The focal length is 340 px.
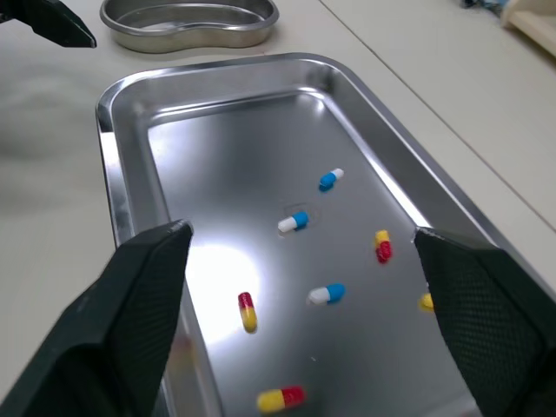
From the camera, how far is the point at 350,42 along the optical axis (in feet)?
1.270

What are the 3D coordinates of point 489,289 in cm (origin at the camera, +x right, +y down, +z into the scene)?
(4.2, 1.6, 6.7)

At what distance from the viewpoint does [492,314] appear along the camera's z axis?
0.219 feet

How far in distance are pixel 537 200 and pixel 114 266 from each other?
30.7 centimetres

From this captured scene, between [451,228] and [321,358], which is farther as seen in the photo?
[451,228]

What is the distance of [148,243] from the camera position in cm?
7.5

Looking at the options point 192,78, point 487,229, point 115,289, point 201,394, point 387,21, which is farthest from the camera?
point 387,21

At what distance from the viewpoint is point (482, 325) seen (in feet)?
0.229

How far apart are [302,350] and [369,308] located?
47 mm

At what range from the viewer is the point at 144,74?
260 millimetres

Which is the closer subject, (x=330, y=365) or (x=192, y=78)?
(x=330, y=365)

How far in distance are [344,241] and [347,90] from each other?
0.141 metres

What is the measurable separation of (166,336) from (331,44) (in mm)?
380

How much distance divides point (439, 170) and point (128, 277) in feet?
0.739

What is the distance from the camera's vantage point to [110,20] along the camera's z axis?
31.5 cm

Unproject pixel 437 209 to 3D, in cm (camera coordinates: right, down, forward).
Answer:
(10.7, 0.0, 22.8)

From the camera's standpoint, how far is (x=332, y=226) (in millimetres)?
228

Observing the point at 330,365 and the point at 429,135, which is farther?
the point at 429,135

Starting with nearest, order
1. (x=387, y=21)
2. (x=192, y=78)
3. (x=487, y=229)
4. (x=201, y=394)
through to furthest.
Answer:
(x=201, y=394) → (x=487, y=229) → (x=192, y=78) → (x=387, y=21)

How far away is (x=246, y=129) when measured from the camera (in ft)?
0.903

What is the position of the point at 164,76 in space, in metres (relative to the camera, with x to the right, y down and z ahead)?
(-0.089, -0.105, 0.263)

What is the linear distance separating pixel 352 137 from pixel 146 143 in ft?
0.537

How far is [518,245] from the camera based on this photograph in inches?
9.28
